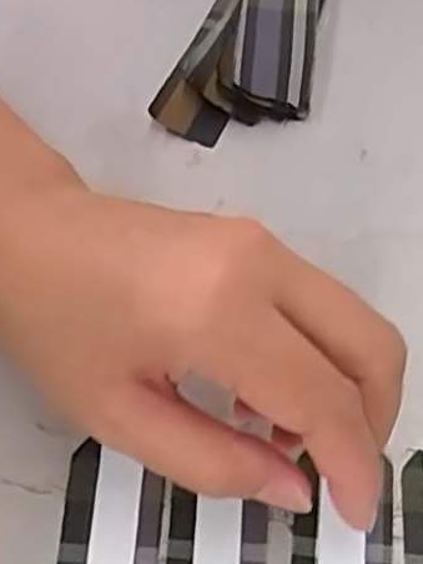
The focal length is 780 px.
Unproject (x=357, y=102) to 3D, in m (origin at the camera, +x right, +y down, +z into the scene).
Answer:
(0.063, -0.077, 0.328)

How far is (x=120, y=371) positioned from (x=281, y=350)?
4.1 cm

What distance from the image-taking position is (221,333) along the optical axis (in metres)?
0.186

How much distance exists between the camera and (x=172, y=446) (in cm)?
20.9

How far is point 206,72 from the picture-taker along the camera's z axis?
326 mm

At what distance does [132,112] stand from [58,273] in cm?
14.6

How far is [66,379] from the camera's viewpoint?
20.6 centimetres

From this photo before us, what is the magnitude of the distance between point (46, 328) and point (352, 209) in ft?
0.501

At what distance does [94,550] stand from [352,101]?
0.665 ft

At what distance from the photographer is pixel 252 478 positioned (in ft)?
0.695

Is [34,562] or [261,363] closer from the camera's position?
[261,363]

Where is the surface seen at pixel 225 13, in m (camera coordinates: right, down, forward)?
(0.006, -0.125, 0.357)

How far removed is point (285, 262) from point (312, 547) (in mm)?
105

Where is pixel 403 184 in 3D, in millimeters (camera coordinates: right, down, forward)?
(78, -40, 310)

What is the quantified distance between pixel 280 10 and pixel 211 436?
8.26 inches

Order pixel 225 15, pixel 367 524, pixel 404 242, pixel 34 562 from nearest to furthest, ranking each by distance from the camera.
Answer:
1. pixel 367 524
2. pixel 34 562
3. pixel 404 242
4. pixel 225 15

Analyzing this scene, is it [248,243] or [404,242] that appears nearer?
[248,243]

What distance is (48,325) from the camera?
20.4cm

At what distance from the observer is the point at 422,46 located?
0.334 metres

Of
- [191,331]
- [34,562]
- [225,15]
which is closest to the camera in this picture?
[191,331]

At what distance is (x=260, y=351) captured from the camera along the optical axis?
190mm

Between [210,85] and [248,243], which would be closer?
[248,243]

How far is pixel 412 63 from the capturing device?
33.0cm
